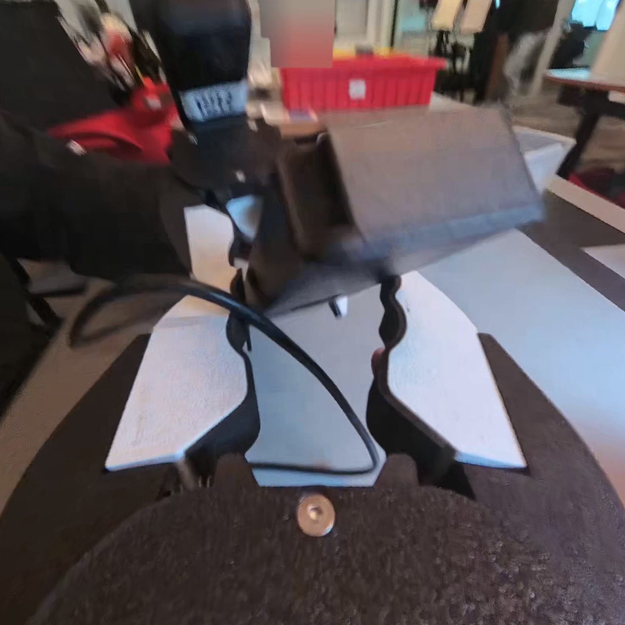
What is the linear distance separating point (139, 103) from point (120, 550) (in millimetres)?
1315

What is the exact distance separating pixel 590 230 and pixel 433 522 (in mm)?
556

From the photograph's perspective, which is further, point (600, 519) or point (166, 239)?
point (166, 239)

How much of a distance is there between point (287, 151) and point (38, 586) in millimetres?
79

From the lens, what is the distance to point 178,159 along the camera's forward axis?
19.3 centimetres

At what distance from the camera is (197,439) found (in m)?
0.066

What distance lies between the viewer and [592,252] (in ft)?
1.307

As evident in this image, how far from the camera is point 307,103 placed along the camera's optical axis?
78.7cm

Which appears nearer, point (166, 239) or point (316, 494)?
point (316, 494)

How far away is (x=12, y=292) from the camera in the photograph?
0.310 meters

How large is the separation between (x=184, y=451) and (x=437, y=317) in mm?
75

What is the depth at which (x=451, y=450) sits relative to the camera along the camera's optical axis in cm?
6.4

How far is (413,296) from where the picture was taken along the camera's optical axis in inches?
4.16

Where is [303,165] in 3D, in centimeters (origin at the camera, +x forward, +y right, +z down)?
(5.9, -0.2, -2.8)

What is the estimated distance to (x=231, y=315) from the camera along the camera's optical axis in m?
0.101

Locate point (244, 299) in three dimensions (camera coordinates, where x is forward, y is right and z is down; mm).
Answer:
(125, -26, -6)

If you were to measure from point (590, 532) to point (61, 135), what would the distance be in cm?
96.1

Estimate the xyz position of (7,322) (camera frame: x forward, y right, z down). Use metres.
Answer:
(0.295, -0.274, 0.006)

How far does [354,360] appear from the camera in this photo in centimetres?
28.5

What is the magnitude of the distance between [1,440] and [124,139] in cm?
65.7
